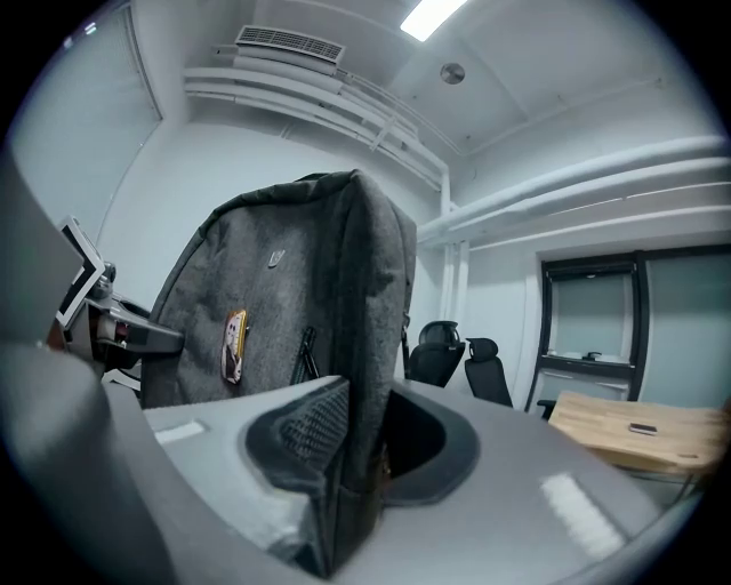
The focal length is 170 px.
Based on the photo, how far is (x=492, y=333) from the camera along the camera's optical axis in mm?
1374

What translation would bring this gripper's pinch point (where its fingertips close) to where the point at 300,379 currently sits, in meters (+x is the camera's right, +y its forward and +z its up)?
(-0.045, 0.013, -0.015)

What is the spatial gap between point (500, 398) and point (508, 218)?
1.333 m

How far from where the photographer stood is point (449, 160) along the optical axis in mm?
1647

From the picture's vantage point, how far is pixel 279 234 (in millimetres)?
167

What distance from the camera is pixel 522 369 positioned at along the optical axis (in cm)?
106.7

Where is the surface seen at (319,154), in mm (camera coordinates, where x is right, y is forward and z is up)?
(-485, 1406, 1347)

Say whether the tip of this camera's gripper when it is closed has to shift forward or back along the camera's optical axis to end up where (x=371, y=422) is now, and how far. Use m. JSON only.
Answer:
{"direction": "back", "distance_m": 0.021}

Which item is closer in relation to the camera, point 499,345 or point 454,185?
point 499,345

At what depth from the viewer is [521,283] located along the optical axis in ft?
3.986

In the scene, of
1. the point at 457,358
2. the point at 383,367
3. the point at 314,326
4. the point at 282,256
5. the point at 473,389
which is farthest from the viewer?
the point at 457,358

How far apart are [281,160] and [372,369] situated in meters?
1.869

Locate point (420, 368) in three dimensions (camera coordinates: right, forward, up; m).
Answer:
(0.301, 0.925, -0.443)

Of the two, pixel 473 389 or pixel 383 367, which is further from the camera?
pixel 473 389

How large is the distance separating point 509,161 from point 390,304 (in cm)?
215.4

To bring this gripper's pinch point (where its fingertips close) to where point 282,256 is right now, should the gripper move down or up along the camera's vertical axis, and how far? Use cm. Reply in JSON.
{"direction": "up", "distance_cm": 8.7}

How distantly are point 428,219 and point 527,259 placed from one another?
1234 mm

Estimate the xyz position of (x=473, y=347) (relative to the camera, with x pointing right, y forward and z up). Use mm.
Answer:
(686, 1001, -369)

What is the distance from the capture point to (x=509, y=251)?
1.339 metres

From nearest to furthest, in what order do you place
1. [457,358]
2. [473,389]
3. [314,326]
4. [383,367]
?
[383,367] < [314,326] < [473,389] < [457,358]

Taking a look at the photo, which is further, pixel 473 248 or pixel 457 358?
pixel 473 248

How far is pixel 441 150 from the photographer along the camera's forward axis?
156.8 cm

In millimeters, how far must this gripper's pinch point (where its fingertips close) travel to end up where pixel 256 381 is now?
95

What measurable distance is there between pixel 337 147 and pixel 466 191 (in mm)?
1472

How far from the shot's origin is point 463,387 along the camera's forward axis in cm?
145.9

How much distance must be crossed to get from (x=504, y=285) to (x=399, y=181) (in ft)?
5.304

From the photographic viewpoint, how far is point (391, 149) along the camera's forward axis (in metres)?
1.432
